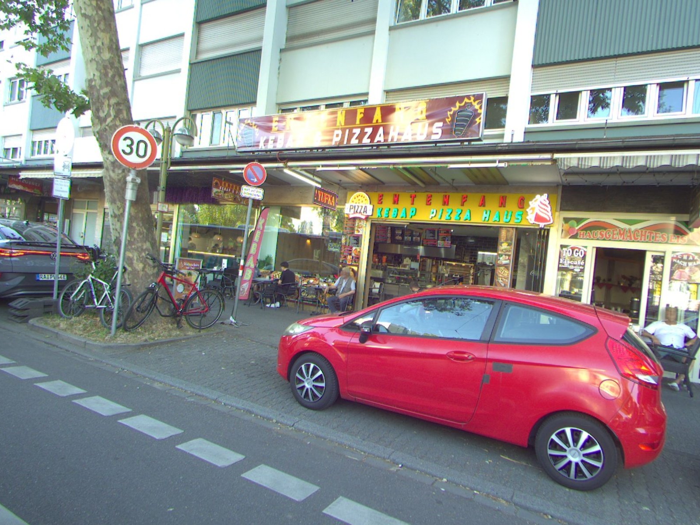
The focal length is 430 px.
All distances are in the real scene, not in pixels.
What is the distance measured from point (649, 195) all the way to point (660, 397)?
6.02 m

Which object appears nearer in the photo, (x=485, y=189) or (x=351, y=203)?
(x=485, y=189)

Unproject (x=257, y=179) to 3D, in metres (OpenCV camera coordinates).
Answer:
(-1.71, -1.48, 8.04)

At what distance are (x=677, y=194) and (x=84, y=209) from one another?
19.8 meters

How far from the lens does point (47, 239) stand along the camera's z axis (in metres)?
8.22

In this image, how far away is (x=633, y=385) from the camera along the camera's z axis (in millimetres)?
3258

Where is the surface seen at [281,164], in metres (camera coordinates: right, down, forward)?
(-1.54, -2.11, 9.76)

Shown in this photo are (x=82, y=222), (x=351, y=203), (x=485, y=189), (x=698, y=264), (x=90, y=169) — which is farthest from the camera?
(x=82, y=222)

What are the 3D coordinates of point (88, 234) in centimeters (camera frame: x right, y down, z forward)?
(-1069, -109, 1784)

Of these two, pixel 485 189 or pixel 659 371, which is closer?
pixel 659 371

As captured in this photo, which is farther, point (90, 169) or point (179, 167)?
point (90, 169)

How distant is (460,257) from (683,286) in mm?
8236

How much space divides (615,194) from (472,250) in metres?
7.30

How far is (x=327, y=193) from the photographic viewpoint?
1054 centimetres

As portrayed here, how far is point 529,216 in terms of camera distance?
9.00 metres

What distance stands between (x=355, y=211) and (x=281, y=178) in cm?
226

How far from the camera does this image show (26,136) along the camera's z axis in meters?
19.9

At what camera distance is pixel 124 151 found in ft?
20.3

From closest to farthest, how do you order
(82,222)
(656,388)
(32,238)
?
(656,388) → (32,238) → (82,222)

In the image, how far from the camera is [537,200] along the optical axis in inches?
350

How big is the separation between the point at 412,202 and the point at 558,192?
10.3 ft

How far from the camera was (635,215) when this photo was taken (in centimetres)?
809

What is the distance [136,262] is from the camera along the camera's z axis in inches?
272
